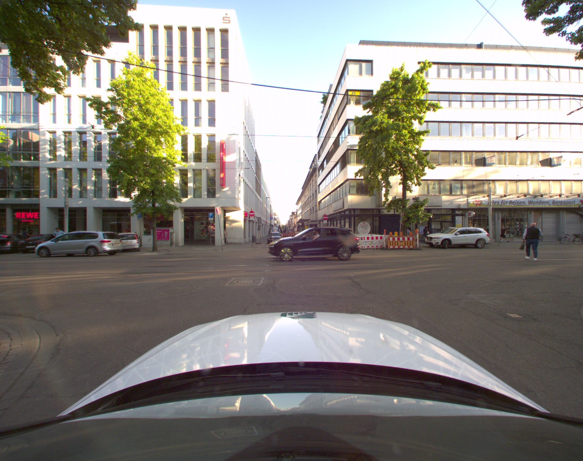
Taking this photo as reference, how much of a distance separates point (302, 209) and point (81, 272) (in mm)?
72303

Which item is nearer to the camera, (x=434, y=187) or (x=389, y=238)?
(x=389, y=238)

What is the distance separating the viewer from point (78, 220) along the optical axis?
23.9 m

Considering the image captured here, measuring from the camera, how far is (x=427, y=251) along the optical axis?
14708 mm

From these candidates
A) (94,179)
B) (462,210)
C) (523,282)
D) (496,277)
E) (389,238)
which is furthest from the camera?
(462,210)

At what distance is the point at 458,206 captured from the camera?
23010 mm

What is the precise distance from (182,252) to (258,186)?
2809 cm

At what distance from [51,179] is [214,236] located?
1571cm

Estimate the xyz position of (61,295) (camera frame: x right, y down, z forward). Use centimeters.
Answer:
(-571, 160, 533)

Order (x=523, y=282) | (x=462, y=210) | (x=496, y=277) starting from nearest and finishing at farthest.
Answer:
(x=523, y=282), (x=496, y=277), (x=462, y=210)

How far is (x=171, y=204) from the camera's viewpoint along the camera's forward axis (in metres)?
17.5

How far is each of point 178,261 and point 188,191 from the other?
12354 millimetres

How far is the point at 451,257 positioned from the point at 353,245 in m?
5.17

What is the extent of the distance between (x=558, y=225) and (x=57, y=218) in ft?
173

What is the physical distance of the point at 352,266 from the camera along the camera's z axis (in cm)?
902

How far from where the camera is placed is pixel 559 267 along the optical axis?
27.4ft

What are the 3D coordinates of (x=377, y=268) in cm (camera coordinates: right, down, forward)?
(317, 151, 847)

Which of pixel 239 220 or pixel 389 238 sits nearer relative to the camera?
pixel 389 238

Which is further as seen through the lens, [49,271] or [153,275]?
[49,271]

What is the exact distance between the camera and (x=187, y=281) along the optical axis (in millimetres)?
6598

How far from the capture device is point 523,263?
31.1ft

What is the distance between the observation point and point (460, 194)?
23014mm

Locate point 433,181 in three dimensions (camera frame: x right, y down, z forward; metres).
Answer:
(14.98, -5.10, 23.60)
